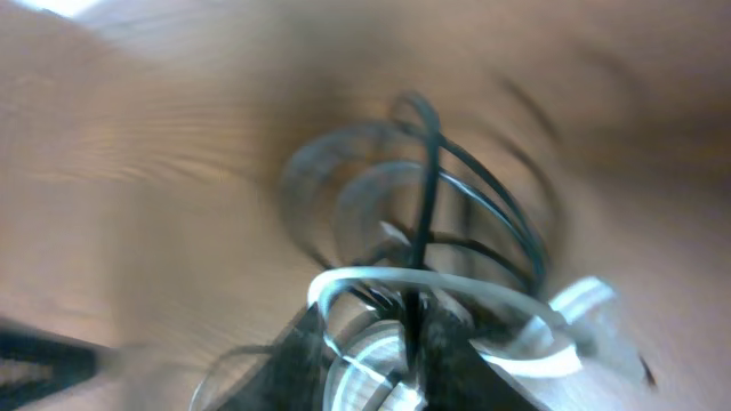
Query: How much distance lies between pixel x=661, y=314 and pixel x=539, y=273, point to point, in centimetres? Tell me briefly.
Result: Measured in 3D, the distance from pixel x=661, y=314 to pixel x=539, y=273 is 5.6 cm.
Query: In this picture, how far from the camera is pixel x=139, y=386, in centimetres? Tell me briefly.
Result: The camera is separated from pixel x=139, y=386 by 39.7 cm.
Query: Which has the larger depth value, pixel x=661, y=314 or pixel x=298, y=305? Tell me briefly.
Result: Given pixel x=661, y=314 and pixel x=298, y=305, the farther one from the lens is pixel x=298, y=305.
Query: Tell me whether pixel x=539, y=273 is closer to the camera than pixel x=404, y=153. True or false?
Result: True
Query: how far away is pixel x=423, y=22 from the camera in this shot
Use centimetres. Tell me briefly.
Result: In this image, the depth of pixel x=423, y=22 is roughly 27.5 cm.
Query: If you stretched a string from pixel x=298, y=305 straight to pixel x=139, y=386, how long would it be, in centimetres? Tell me briefly.
Result: The distance of pixel x=298, y=305 from pixel x=139, y=386 is about 24.4 cm.
